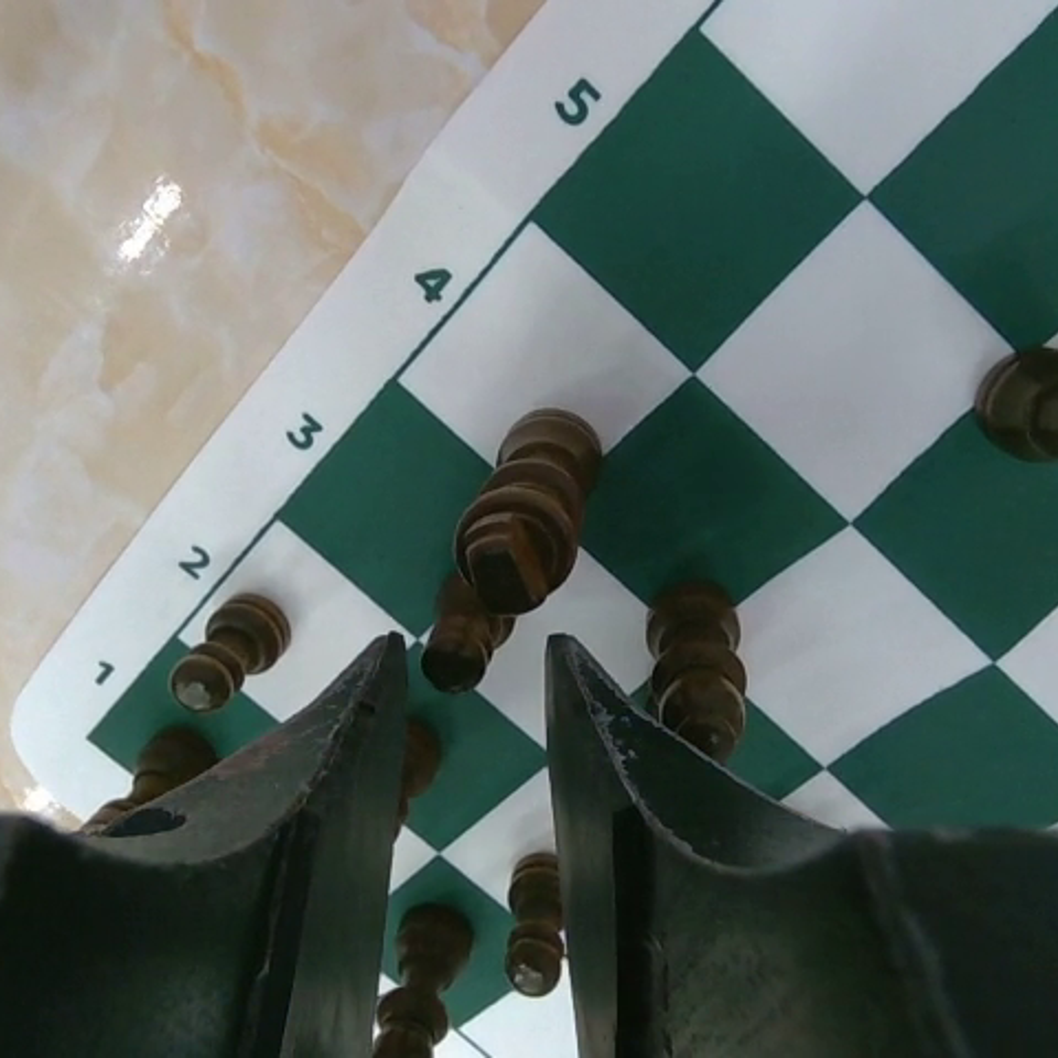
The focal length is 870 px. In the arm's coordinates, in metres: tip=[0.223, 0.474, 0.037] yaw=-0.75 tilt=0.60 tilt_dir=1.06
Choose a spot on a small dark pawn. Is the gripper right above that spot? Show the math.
Small dark pawn: pixel (245, 633)
Spot straight below the gripper: (476, 653)
Offset right in the image ≈ -0.047 m
Offset up in the image ≈ -0.004 m
Image right, in the arm's axes = (cos(yaw), sin(yaw)) = (cos(-0.75), sin(-0.75)) = (0.732, -0.682)
Image up, in the arm's axes = (-sin(yaw), cos(yaw)) = (0.682, 0.732)
Move = offset right * image right + offset up * image up = -0.047 * (0.732, -0.682) + (-0.004) * (0.682, 0.732) = (-0.037, 0.029) m
Target = tip + move = (0.223, 0.474) + (-0.037, 0.029) = (0.186, 0.503) m
Length of the move = sqrt((-0.037)^2 + 0.029^2) = 0.047 m
Lined up (within 0.02 m)? 0.047 >= 0.02, so no
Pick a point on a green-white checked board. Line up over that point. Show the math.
Green-white checked board: pixel (750, 232)
Spot straight below the gripper: (476, 653)
Offset right in the image ≈ 0.041 m
Offset up in the image ≈ 0.070 m
Image right, in the arm's axes = (cos(yaw), sin(yaw)) = (cos(-0.75), sin(-0.75)) = (0.732, -0.682)
Image up, in the arm's axes = (-sin(yaw), cos(yaw)) = (0.682, 0.732)
Move = offset right * image right + offset up * image up = 0.041 * (0.732, -0.682) + 0.070 * (0.682, 0.732) = (0.078, 0.023) m
Target = tip + move = (0.223, 0.474) + (0.078, 0.023) = (0.301, 0.497) m
Length of the move = sqrt(0.078^2 + 0.023^2) = 0.081 m
Lined up to begin with (within 0.02 m)? 0.081 >= 0.02, so no
